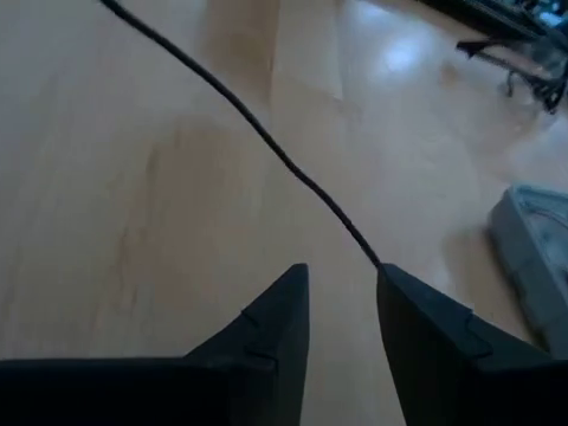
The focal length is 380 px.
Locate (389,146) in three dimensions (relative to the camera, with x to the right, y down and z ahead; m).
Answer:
(0.058, -0.037, 0.209)

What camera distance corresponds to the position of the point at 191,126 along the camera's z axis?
0.532 ft

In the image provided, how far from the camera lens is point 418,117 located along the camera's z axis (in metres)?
0.240

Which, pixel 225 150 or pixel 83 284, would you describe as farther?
pixel 225 150

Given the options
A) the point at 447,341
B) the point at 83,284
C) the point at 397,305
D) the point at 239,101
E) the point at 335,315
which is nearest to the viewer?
the point at 447,341

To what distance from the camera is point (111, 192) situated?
0.130m

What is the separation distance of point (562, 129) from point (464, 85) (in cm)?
11.3

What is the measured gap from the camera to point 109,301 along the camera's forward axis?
0.110 meters

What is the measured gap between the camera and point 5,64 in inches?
5.75

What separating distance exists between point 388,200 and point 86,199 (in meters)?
0.125

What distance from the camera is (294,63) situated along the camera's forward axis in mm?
223

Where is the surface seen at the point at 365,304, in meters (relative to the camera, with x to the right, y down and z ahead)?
(0.030, 0.034, 0.140)

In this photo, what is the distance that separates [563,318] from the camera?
0.477 ft

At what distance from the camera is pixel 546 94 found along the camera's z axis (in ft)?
1.051

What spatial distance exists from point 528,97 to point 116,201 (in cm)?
36.1

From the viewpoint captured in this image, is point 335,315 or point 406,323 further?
point 335,315

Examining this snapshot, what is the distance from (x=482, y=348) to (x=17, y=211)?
0.409 feet

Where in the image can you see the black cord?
[266,137]
